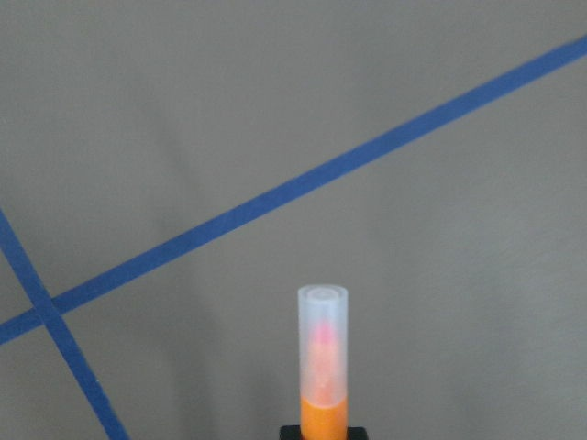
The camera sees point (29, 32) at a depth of 24 cm.
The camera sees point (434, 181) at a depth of 25 cm.
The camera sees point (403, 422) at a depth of 26 cm.
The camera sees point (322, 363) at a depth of 14 cm.
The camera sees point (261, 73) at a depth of 24 cm.
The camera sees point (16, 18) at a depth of 24 cm.
